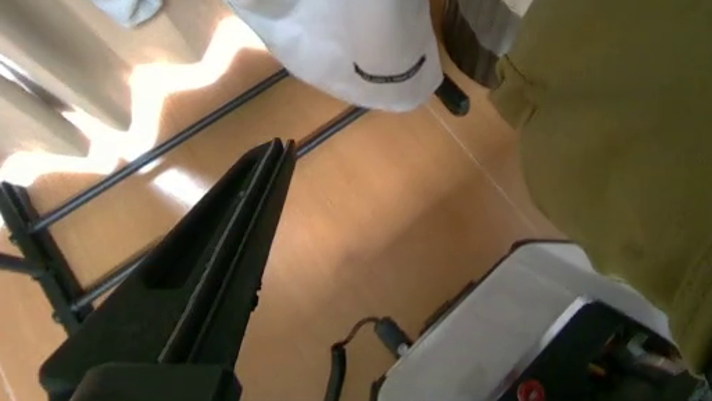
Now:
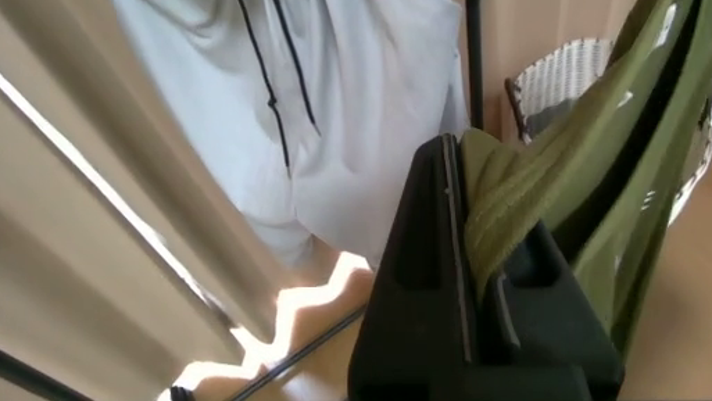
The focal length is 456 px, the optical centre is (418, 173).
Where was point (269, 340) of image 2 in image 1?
[124, 127]
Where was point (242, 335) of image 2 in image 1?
[81, 119]
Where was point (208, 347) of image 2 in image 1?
[35, 136]
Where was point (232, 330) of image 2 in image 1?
[65, 114]
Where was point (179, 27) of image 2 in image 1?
out of view
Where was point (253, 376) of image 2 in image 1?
[109, 171]
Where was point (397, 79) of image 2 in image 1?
out of view
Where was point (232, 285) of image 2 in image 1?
[34, 41]
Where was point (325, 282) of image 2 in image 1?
[198, 59]
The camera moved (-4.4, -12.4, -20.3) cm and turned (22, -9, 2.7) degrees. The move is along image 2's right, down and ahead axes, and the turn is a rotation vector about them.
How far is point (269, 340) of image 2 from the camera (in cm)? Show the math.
Match in image 1: (124, 127)
Lens distortion: small
With the camera's turn undone = (124, 127) rotated by (-22, 9, -2.7) degrees = (210, 314)
Disparity in x = 210 - 269 = -59 px
Pixels from centre = 210 - 418 = -208 px
Depth = (focal length · move right - pixels from centre · move ahead) / disparity = (456 · (-4.4) - (-208) · (-20.3)) / (-59) = (-2006.4 - 4222.4) / (-59) = -6228.8 / (-59) = 105.6 cm
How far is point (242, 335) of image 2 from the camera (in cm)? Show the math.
Match in image 1: (81, 119)
Lens distortion: small
With the camera's turn undone = (81, 119) rotated by (-22, 9, -2.7) degrees = (174, 308)
Disparity in x = 174 - 242 = -68 px
Pixels from centre = 174 - 418 = -244 px
Depth = (focal length · move right - pixels from centre · move ahead) / disparity = (456 · (-4.4) - (-244) · (-20.3)) / (-68) = (-2006.4 - 4953.2) / (-68) = -6959.6 / (-68) = 102.3 cm
